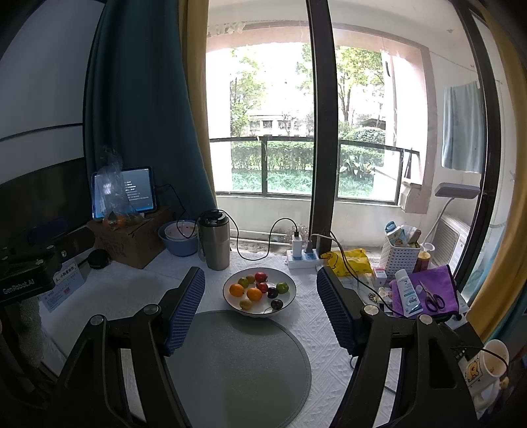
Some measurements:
From the camera's own point of view, is the blue bowl @ (181,242) toward its left or right?

Left.

Suppose the lens faces north horizontally: is the cardboard box @ (132,235) more to the east or west of the image centre?

West.

